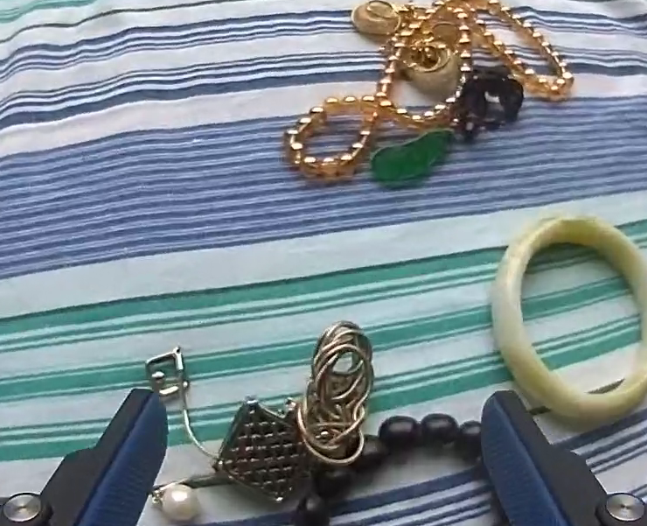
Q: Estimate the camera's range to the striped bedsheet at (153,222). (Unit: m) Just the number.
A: 0.181
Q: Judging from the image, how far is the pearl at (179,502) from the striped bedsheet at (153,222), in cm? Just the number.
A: 9.4
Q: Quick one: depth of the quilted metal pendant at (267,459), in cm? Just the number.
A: 14.6
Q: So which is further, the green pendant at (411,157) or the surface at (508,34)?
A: surface at (508,34)
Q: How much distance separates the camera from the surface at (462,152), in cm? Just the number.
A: 20.6
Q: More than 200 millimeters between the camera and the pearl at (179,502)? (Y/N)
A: N
